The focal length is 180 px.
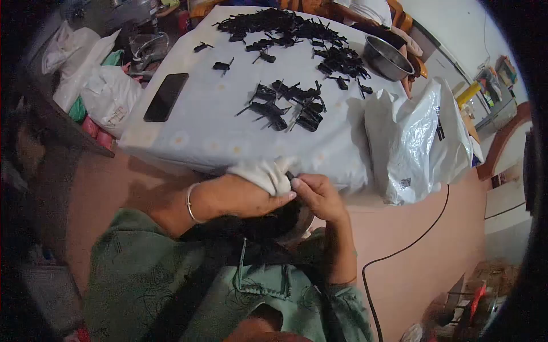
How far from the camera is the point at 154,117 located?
34.2 centimetres

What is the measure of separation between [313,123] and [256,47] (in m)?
0.325

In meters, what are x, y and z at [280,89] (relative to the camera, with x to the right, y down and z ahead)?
(0.030, -0.196, 0.394)

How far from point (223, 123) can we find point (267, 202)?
0.677ft

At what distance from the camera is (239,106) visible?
0.380 meters

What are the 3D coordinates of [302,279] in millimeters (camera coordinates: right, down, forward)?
(59, 190, 258)

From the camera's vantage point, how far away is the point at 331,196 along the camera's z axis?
27.9cm

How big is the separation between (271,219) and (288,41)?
0.667 metres

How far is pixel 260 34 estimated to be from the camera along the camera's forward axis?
493 millimetres

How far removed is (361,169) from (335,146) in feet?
0.272

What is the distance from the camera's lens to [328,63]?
0.468 meters

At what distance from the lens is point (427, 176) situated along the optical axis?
0.925 feet

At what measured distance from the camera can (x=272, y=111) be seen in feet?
1.216

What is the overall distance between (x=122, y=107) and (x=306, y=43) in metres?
0.950

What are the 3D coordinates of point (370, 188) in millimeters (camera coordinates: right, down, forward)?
(244, 44, 368)

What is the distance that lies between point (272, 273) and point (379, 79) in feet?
2.261

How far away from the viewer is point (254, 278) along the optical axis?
0.768 feet

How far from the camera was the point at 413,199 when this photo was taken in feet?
1.040
